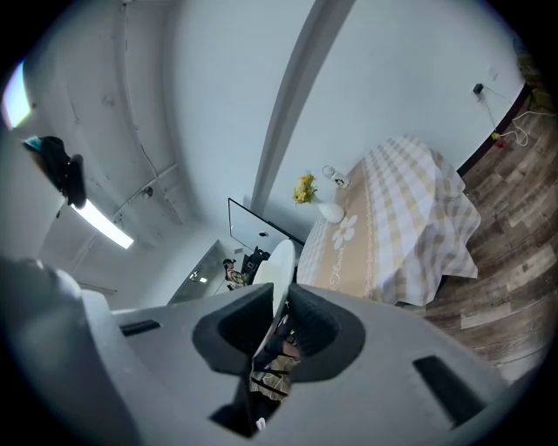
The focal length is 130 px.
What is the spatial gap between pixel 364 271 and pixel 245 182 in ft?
4.505

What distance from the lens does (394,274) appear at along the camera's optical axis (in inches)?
8.55

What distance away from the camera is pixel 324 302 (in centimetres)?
7.1

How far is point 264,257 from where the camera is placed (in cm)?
146.0

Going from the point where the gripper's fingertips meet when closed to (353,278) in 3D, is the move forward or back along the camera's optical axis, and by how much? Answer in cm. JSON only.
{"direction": "forward", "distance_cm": 22.0}

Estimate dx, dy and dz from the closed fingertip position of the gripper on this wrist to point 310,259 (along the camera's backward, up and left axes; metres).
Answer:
(-0.622, -0.174, -0.185)

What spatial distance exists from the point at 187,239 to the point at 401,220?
3.888 metres

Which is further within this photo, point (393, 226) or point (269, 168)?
point (269, 168)

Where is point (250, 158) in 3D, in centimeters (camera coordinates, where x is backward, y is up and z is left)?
(-111.5, 56.1, 26.9)

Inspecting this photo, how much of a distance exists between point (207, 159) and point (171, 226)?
2.625m

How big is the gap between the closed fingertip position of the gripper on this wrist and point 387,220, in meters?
0.379

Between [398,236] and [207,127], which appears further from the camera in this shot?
[207,127]

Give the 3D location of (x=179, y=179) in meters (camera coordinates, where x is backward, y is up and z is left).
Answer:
(-2.028, 0.754, 1.886)

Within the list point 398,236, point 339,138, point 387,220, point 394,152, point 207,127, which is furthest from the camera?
point 207,127

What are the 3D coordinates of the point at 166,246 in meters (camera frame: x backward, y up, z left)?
(-2.710, -0.670, 2.912)

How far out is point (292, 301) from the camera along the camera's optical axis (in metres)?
0.094

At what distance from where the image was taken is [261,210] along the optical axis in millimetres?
1878

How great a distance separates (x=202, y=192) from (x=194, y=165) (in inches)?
21.11

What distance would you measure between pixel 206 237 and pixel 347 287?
356.9 centimetres

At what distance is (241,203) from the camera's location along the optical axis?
173.5 centimetres

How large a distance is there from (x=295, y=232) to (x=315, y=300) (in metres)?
1.871

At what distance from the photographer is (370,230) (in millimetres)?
371

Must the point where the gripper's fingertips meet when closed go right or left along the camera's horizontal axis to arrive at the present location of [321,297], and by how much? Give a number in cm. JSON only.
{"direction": "right", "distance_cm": 3.5}

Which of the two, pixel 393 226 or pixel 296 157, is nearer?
pixel 393 226

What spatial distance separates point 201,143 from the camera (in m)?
1.204

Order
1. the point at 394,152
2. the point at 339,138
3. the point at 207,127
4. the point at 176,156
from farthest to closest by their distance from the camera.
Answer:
the point at 176,156
the point at 207,127
the point at 339,138
the point at 394,152

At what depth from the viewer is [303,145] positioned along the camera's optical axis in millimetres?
965
